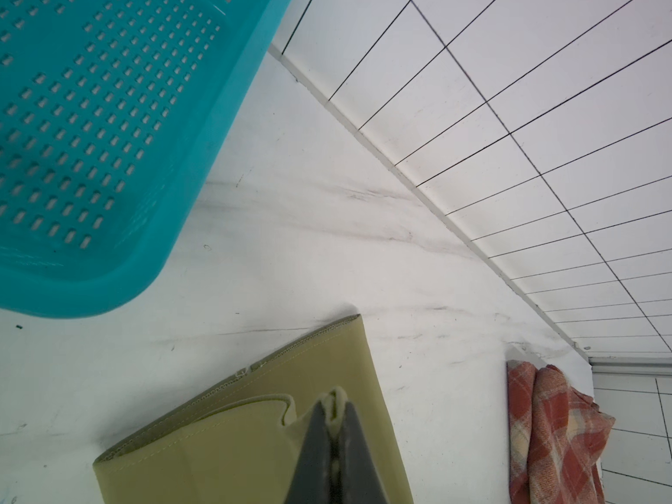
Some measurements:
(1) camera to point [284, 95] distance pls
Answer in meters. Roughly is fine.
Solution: ~0.34m
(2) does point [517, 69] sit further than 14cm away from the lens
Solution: yes
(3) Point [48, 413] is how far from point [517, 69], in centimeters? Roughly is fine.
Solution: ~47cm
